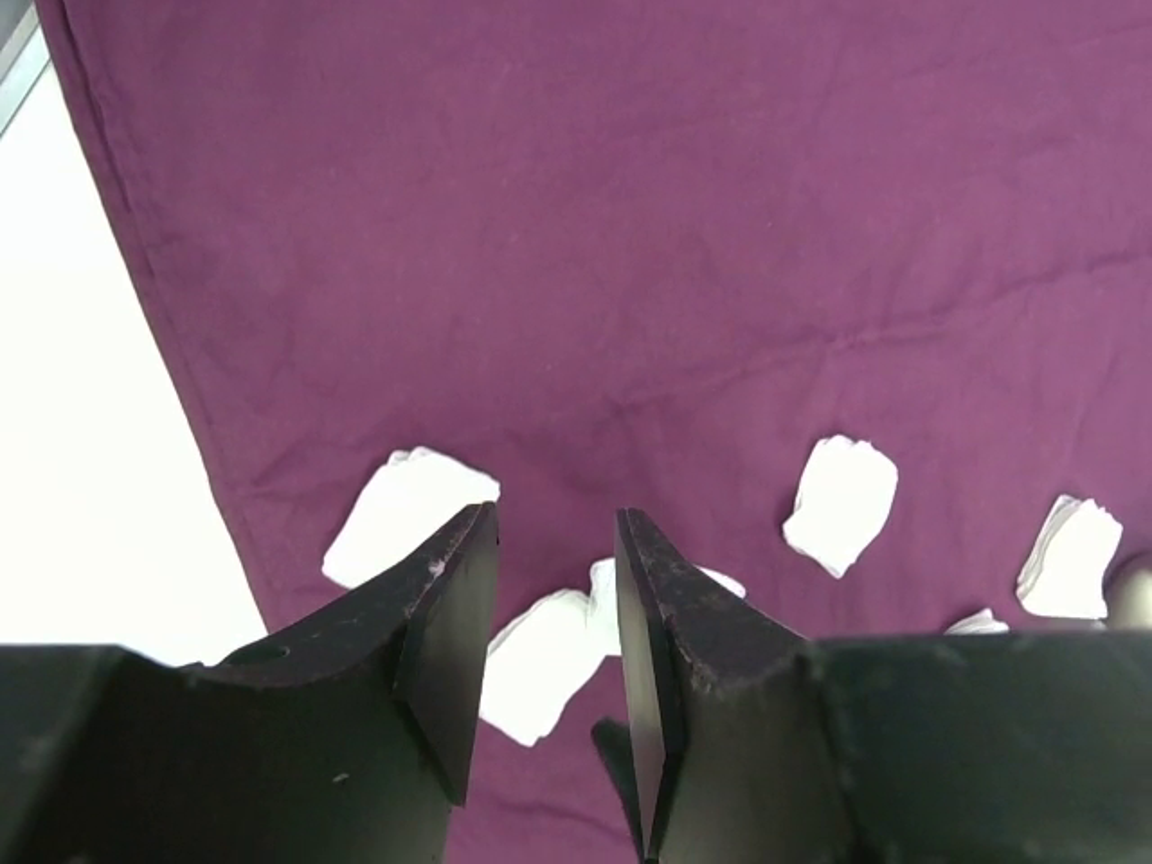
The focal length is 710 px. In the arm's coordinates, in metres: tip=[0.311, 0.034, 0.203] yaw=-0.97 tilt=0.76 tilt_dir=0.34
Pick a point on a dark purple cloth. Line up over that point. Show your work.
Dark purple cloth: at (605, 251)
Going straight down, the gripper lands at: (473, 413)
Gap right in the picture ≈ 0.064 m
Gap up in the picture ≈ 0.075 m
Picture right, in the arm's axes = (cos(yaw), sin(yaw)) = (cos(-0.97), sin(-0.97)) = (0.565, -0.825)
Picture up, in the arm's axes = (-sin(yaw), cos(yaw)) = (0.825, 0.565)
Move = gap right · picture right + gap up · picture up = 0.064 · (0.565, -0.825) + 0.075 · (0.825, 0.565) = (0.098, -0.010) m
Goal = tip + move = (0.311, 0.034) + (0.098, -0.010) = (0.409, 0.024) m
Length of the move = √(0.098² + (-0.010)²) = 0.099 m
Lined up before the move (within 0.02 m)? 0.099 ≥ 0.02, so no
